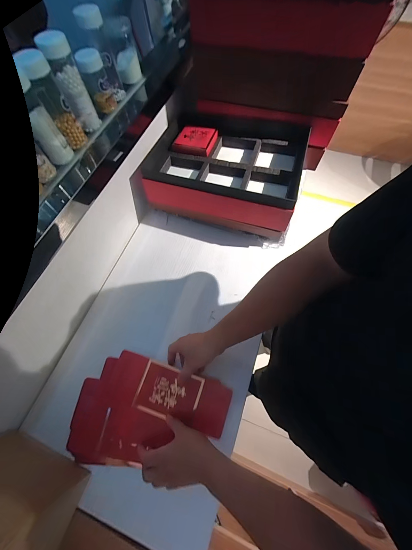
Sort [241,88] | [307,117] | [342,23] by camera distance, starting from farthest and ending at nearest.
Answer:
[241,88]
[307,117]
[342,23]

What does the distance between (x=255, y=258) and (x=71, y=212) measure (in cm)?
52.9

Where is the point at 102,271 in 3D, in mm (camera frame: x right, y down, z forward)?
(-249, -8, 522)

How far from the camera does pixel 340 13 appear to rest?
0.347 meters

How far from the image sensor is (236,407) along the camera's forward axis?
43.8 centimetres

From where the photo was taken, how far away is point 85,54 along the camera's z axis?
1.246ft

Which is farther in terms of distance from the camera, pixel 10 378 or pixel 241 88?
pixel 241 88

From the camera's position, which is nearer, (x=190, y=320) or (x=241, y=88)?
(x=190, y=320)

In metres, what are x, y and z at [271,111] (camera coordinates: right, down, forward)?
(0.162, -0.402, 0.531)

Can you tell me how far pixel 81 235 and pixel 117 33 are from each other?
0.398m

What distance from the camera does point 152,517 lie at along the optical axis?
0.371 meters

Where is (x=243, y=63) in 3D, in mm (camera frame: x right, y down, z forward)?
(85, -483, 495)

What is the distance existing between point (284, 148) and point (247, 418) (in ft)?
3.885

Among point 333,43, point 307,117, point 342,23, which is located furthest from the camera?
point 307,117

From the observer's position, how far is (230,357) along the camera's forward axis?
1.597 ft

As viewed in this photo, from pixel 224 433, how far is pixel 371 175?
7.690 ft

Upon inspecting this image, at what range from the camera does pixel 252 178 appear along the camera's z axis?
0.545 metres

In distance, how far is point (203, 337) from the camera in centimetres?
38.5

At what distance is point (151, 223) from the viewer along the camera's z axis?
0.614 m

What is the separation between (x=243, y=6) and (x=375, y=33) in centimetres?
23.9

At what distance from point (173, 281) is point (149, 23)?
84.1 centimetres

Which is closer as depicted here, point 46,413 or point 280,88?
point 46,413

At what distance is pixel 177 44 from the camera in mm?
669
